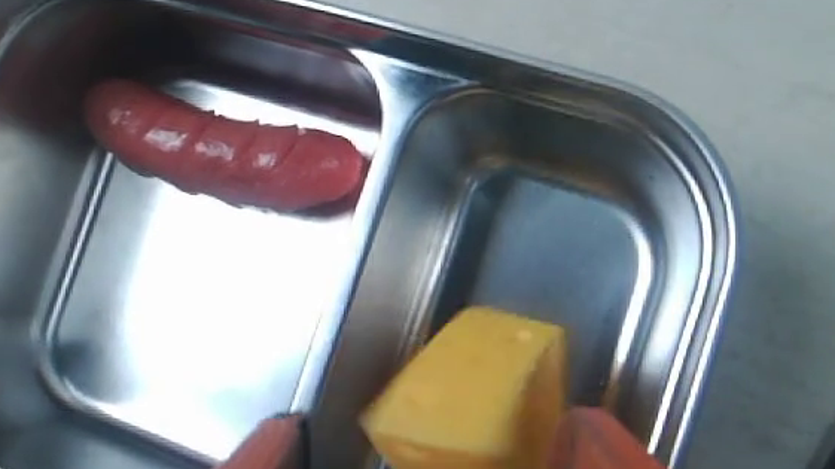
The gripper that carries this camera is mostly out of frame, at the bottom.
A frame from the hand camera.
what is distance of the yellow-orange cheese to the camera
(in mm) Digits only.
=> 157
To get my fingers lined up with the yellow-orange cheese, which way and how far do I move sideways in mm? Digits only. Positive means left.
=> -5
